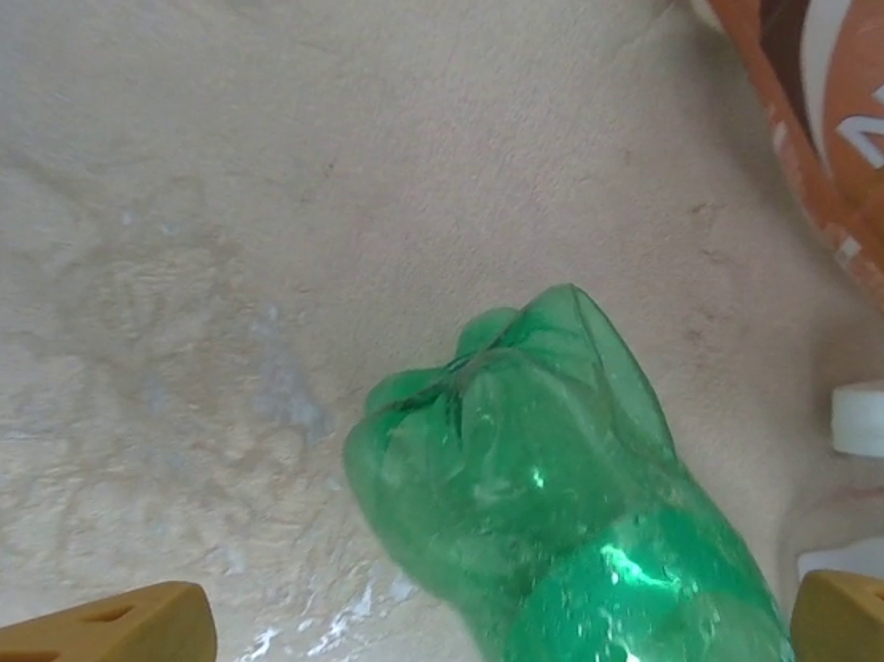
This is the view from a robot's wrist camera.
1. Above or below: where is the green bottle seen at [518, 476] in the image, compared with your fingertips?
Above.
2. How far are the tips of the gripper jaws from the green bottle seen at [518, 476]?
21 mm.
